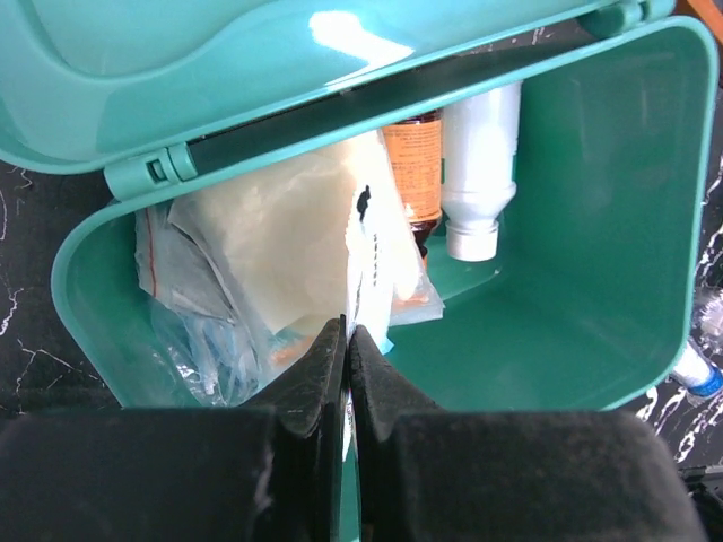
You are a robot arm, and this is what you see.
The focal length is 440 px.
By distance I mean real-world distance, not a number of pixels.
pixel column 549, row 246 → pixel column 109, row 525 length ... 10.6 inches
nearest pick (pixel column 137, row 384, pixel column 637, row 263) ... pixel column 137, row 384
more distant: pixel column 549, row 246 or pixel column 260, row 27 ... pixel column 549, row 246
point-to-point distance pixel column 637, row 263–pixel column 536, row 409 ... 3.3 inches
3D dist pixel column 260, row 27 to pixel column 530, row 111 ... 6.4 inches
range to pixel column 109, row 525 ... 1.1 inches
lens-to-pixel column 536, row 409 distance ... 8.1 inches
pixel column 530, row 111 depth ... 9.0 inches
